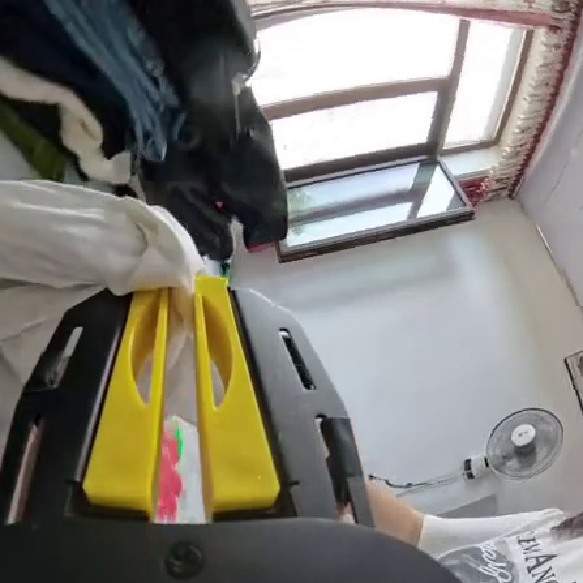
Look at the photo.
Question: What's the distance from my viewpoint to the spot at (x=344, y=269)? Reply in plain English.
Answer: Approximately 2.48 m.

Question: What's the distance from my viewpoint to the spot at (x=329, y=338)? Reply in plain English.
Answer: Approximately 2.31 m.

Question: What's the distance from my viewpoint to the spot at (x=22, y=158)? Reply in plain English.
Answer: Approximately 0.30 m.

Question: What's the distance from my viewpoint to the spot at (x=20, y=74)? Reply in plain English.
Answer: Approximately 0.23 m.

